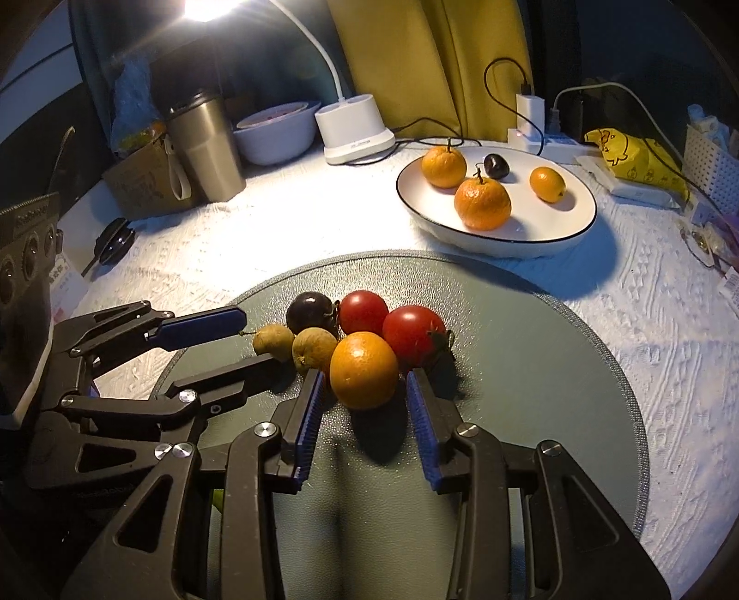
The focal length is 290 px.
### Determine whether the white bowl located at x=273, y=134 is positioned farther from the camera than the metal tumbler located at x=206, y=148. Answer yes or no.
yes

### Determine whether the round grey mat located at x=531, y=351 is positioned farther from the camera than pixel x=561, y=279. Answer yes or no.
no

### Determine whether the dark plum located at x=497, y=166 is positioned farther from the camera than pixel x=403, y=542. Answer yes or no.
yes

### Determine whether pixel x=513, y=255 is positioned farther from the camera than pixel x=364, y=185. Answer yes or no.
no

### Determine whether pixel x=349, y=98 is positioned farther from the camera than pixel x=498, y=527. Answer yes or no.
yes

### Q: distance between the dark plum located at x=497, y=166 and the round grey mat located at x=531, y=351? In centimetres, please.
about 19.7 centimeters

